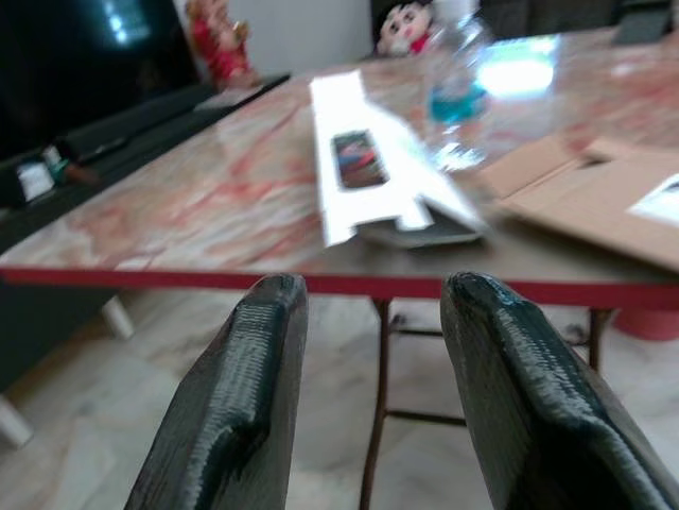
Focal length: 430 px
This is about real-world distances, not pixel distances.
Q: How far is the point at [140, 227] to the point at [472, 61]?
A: 33.2 cm
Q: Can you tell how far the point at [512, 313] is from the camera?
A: 7.2 cm
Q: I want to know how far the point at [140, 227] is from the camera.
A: 41.5 cm
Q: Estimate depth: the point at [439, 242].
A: 26.4 cm
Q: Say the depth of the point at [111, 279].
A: 35.9 cm
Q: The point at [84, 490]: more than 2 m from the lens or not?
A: no
